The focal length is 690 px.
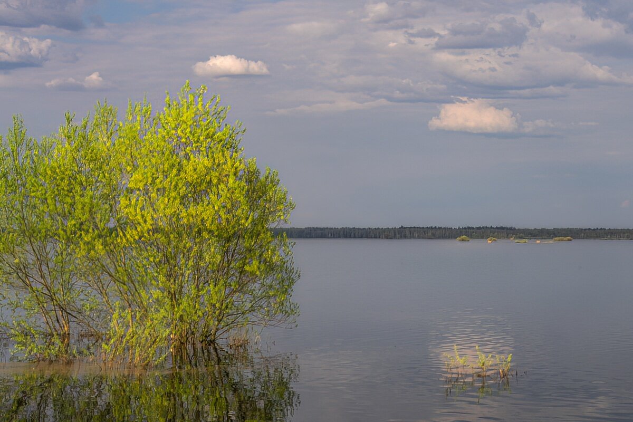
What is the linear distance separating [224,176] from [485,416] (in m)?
16.6

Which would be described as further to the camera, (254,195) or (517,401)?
(254,195)

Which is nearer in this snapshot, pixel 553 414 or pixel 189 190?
pixel 553 414

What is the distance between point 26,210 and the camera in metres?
33.1

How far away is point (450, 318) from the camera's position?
181 feet

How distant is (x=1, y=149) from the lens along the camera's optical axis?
109 feet

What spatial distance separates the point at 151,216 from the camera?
31.8 m

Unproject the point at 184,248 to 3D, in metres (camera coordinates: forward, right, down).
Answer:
(32.66, -6.19, 1.78)

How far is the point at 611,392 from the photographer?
29281 millimetres

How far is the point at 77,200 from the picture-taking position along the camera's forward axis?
103 ft

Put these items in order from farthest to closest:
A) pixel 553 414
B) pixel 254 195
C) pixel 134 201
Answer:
1. pixel 254 195
2. pixel 134 201
3. pixel 553 414

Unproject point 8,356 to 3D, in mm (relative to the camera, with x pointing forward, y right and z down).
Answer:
(36594, -16260, 7692)

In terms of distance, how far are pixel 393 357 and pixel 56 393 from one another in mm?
17665

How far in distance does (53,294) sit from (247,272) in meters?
9.53

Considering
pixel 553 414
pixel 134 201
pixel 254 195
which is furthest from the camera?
pixel 254 195

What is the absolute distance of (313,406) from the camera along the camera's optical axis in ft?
89.1

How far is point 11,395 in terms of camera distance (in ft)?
89.7

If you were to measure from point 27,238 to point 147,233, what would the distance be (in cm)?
623

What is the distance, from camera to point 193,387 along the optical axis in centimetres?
2977

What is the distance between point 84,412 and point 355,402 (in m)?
10.3

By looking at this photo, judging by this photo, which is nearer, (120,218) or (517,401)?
(517,401)

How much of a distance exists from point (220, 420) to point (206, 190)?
12.5 metres

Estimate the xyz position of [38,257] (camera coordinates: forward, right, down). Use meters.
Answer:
(33.66, -13.50, 2.26)
